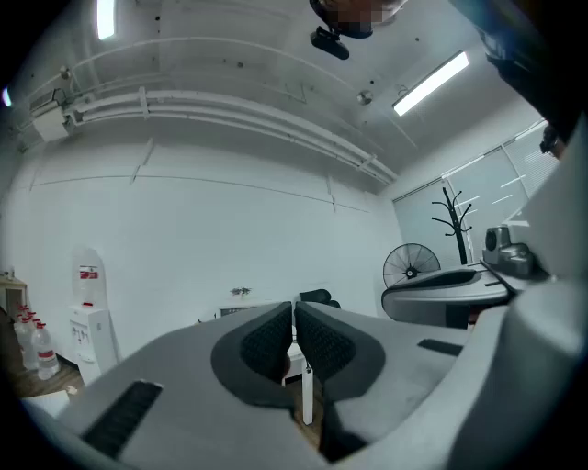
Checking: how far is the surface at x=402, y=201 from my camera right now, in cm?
It's 220.1cm away.
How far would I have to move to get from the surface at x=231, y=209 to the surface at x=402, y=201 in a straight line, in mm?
It comes to 2885mm.
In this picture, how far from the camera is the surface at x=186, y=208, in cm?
That's 112.0cm.
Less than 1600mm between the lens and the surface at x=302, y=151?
no
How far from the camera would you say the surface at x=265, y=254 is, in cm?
135.1cm or so.
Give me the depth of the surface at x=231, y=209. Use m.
1.322m or so.
